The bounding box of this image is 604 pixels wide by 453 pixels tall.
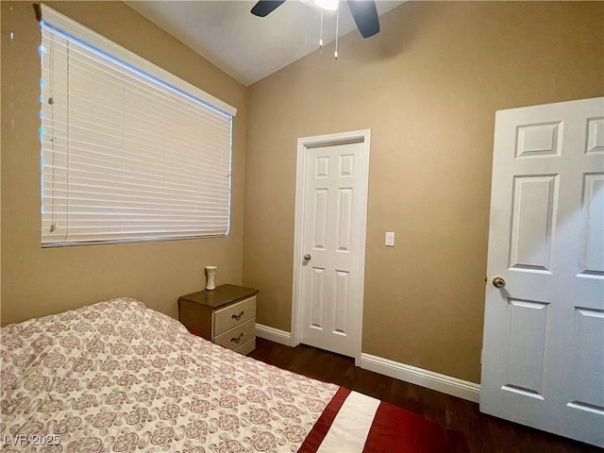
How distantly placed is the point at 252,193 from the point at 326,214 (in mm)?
886

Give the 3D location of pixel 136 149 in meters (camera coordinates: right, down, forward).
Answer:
(-1.18, -0.55, 1.78)

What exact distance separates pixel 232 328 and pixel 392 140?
2.08m

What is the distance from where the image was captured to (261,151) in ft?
8.89

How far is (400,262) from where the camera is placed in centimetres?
207

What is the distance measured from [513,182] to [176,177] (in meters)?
2.45

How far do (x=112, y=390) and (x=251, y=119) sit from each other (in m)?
2.55

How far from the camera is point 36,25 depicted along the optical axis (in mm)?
1312

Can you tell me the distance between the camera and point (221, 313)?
2014mm

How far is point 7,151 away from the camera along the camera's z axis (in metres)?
1.24

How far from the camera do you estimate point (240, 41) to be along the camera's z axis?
215 centimetres

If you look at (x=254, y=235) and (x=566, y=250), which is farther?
(x=254, y=235)

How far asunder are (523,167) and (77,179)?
2741mm

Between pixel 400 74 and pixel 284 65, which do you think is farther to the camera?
pixel 284 65

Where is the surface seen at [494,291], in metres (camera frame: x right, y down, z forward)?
(1.28, 0.43, 1.67)

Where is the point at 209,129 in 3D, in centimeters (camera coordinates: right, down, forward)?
(-86, -90, 234)

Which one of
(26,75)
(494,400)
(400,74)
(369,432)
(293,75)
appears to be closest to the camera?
(369,432)

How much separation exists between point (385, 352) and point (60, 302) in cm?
230

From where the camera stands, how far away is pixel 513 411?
5.34ft

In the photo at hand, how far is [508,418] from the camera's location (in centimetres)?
164

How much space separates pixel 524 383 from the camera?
5.28 feet

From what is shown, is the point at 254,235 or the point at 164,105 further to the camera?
the point at 254,235

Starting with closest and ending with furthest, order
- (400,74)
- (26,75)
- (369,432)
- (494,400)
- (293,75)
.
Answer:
(369,432) < (26,75) < (494,400) < (400,74) < (293,75)
